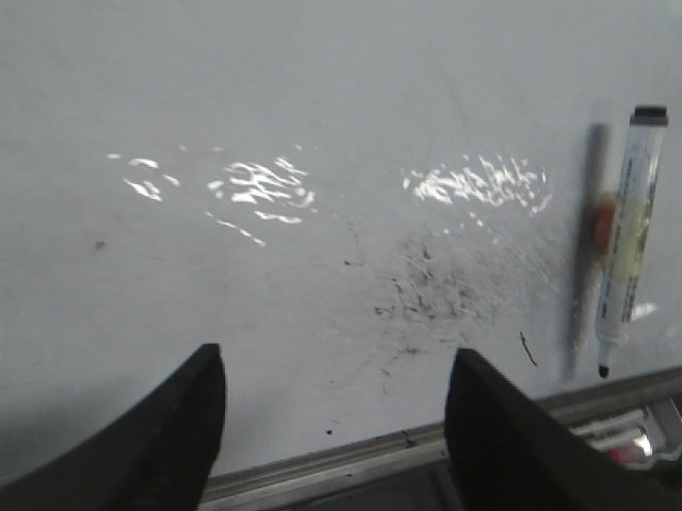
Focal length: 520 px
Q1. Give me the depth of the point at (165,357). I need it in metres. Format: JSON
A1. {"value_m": 0.186}

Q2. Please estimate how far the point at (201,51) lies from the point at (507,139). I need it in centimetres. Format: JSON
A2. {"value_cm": 13.7}

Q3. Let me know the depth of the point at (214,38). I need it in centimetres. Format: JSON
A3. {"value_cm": 17.2}

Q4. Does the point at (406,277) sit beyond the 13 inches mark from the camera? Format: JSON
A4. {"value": false}

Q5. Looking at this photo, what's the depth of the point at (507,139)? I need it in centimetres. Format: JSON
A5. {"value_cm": 23.6}

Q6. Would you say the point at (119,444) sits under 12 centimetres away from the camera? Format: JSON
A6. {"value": true}

